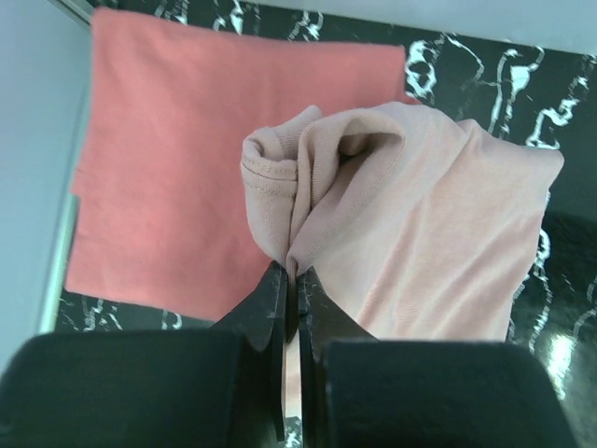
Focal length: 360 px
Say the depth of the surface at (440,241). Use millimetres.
215 millimetres
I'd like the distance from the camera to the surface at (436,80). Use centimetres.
28.8 centimetres
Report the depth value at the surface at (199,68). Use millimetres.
283 millimetres
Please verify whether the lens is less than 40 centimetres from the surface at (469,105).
yep
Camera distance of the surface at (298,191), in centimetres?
12.8 centimetres
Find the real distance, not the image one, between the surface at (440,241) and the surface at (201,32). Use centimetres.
24.2 centimetres
